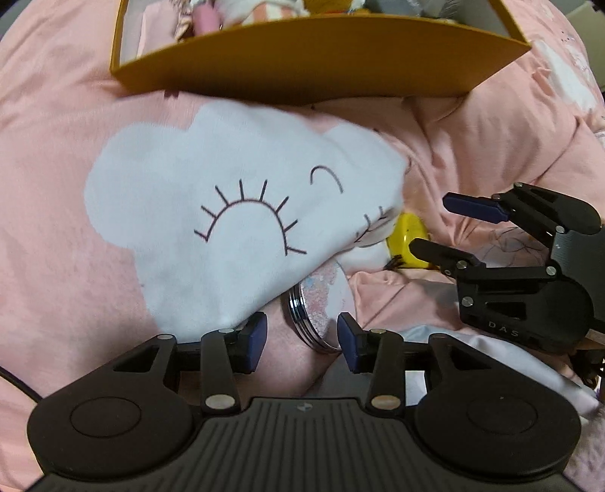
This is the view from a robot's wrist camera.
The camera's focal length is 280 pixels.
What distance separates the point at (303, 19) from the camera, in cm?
I'd say 10.7 cm.

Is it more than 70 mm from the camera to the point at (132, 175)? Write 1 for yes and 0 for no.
1

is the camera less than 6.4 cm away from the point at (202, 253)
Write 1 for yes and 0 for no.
0

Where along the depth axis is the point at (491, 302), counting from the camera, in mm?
The camera is 138 mm from the point at (491, 302).

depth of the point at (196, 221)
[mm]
Estimated at 129 mm.

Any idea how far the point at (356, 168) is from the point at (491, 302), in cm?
My estimate is 12.0 cm.

